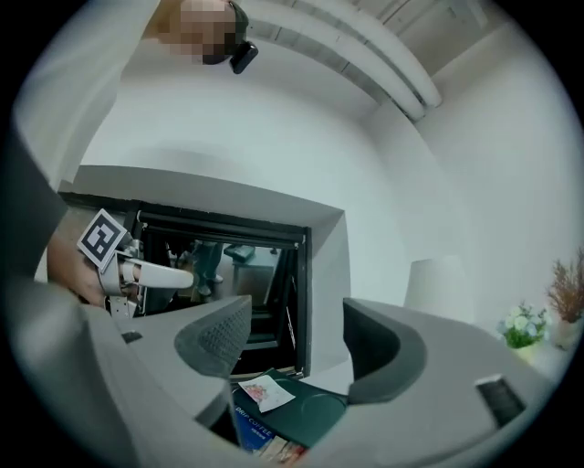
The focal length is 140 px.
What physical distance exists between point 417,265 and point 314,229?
0.540 m

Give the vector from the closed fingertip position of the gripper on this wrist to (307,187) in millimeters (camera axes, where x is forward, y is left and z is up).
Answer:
(406, -54, 218)

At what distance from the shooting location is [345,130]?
0.856 metres

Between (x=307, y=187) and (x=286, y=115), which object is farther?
(x=286, y=115)

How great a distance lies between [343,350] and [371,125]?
1738mm

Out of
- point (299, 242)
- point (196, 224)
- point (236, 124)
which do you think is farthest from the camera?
point (299, 242)

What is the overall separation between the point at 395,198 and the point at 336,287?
2.693ft

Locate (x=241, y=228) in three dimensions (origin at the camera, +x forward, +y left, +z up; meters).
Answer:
(0.625, 0.253, 0.014)

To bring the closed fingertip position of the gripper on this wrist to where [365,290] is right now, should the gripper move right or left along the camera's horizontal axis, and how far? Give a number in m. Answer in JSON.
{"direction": "right", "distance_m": 0.300}

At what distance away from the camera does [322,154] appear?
24.51 inches

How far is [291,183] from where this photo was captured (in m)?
0.487

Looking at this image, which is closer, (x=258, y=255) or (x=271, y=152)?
(x=271, y=152)

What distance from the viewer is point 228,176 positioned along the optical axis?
38.8cm

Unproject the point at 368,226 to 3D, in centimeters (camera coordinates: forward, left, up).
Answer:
(61.9, -35.5, 2.3)

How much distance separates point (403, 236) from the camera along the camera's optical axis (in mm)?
790

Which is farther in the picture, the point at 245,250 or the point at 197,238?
the point at 245,250

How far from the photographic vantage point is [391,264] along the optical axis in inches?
24.94

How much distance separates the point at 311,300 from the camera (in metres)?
0.684

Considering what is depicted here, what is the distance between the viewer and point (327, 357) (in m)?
0.490

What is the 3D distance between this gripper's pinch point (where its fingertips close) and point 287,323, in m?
0.843

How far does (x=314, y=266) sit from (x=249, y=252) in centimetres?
85.8

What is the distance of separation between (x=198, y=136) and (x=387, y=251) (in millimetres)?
981

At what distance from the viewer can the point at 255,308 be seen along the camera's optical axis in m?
1.122

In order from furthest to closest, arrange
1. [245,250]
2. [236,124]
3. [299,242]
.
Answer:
[245,250]
[299,242]
[236,124]

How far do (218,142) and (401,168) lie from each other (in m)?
1.190

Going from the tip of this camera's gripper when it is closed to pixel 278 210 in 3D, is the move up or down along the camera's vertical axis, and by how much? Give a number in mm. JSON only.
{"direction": "up", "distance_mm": 141}

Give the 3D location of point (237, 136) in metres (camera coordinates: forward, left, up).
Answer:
(0.443, 0.218, 0.360)
